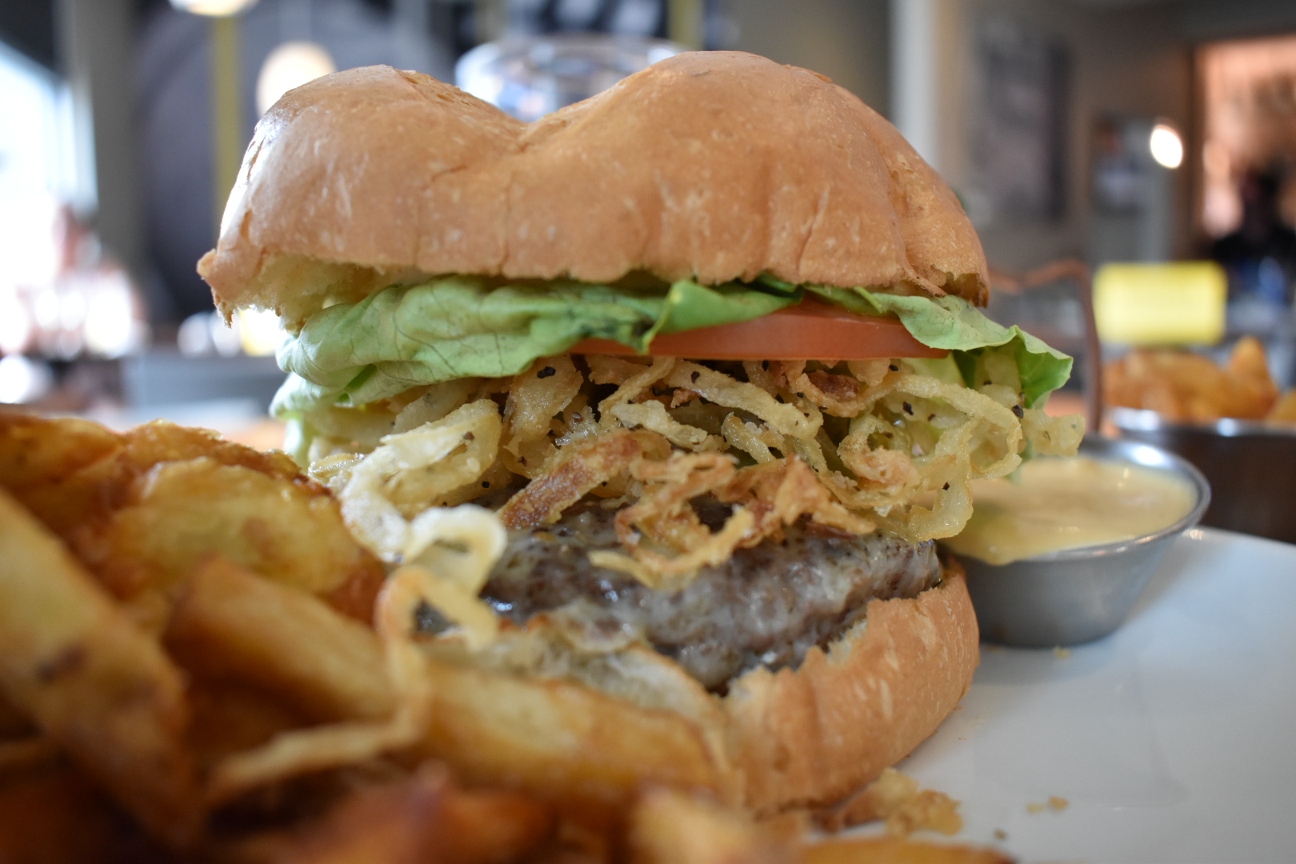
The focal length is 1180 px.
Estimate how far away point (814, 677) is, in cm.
17.7
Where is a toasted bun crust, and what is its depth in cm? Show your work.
Pixel: (587, 188)
Opposite edges: (231, 194), (944, 188)
Span in pixels = √((944 - 231)² + (194 - 188)²) = 713 px
True span ≈ 11.0 cm
Distance = focal length · true span / span in pixels = 1180 · 11.0 / 713 = 18.2 cm
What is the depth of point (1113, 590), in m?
0.240
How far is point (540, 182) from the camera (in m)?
0.174
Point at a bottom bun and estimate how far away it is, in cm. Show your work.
Pixel: (700, 730)
Opposite edges: (428, 734), (968, 683)
Span in pixels = √((968 - 428)² + (734 - 683)²) = 542 px
True span ≈ 7.6 cm
Distance = focal length · true span / span in pixels = 1180 · 7.6 / 542 = 16.5 cm
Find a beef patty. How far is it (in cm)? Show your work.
Pixel: (719, 598)
Opposite edges: (486, 587), (938, 583)
Span in pixels = √((938 - 486)² + (587 - 583)²) = 452 px
True span ≈ 6.8 cm
Distance = focal length · true span / span in pixels = 1180 · 6.8 / 452 = 17.8 cm
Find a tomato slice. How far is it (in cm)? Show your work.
Pixel: (784, 337)
Opposite edges: (572, 347), (948, 353)
Span in pixels = √((948 - 572)² + (353 - 347)²) = 376 px
True span ≈ 6.0 cm
Distance = focal length · true span / span in pixels = 1180 · 6.0 / 376 = 18.8 cm
